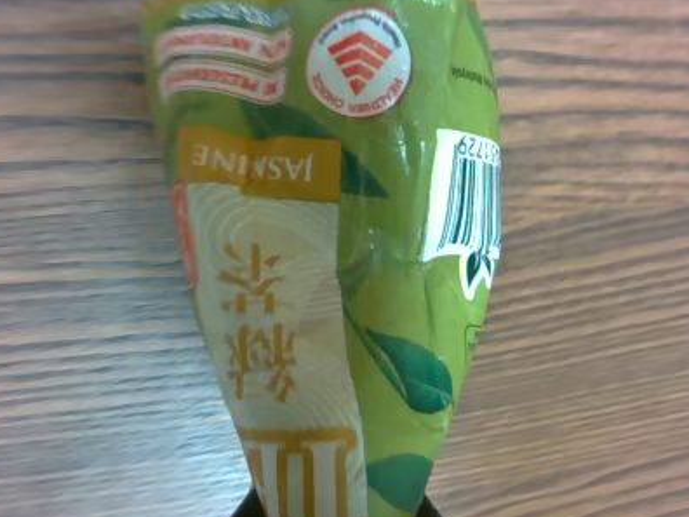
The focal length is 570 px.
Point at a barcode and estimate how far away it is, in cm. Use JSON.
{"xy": [463, 220], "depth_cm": 7.3}
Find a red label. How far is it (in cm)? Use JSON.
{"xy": [180, 187], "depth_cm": 7.3}
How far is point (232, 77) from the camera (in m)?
0.07
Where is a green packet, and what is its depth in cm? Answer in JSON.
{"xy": [324, 82], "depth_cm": 6.8}
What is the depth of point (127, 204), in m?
0.13
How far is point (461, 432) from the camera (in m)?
0.17
